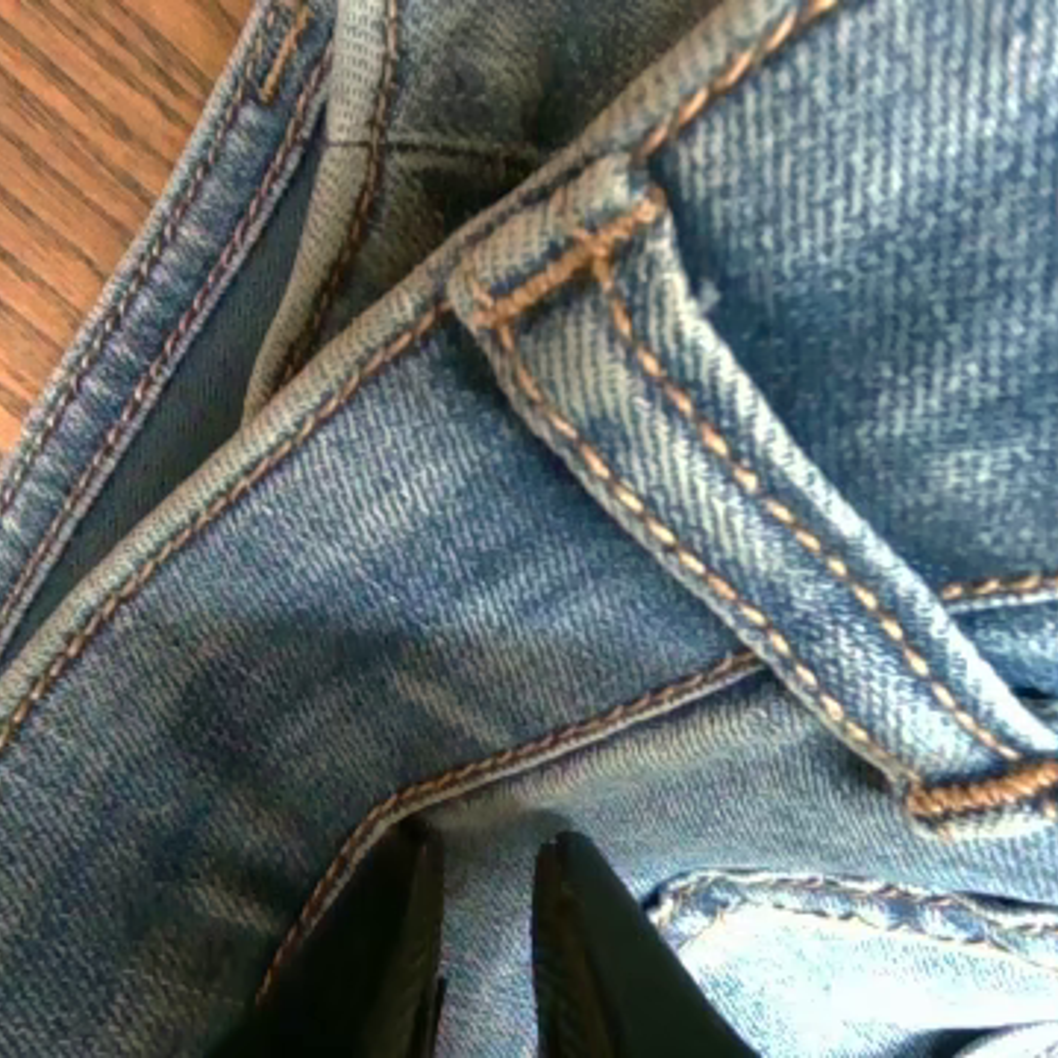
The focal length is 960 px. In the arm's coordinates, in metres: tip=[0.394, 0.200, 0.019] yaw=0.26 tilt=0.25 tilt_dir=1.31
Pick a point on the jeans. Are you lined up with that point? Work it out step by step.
Jeans: pixel (721, 456)
Spot straight below the gripper: (480, 848)
Gap right in the image ~ 0.017 m
Gap up in the image ~ 0.044 m
Image right, in the arm's axes = (cos(yaw), sin(yaw)) = (cos(0.26), sin(0.26)) = (0.966, 0.257)
Image up, in the arm's axes = (-sin(yaw), cos(yaw)) = (-0.257, 0.966)
Move = gap right * image right + gap up * image up = 0.017 * (0.966, 0.257) + 0.044 * (-0.257, 0.966) = (0.005, 0.047) m
New position = tip + move = (0.394, 0.200) + (0.005, 0.047) = (0.399, 0.247) m
Length of the move = sqrt(0.005**2 + 0.047**2) = 0.047 m
Lined up (within 0.02 m)? 0.047 >= 0.02, so no
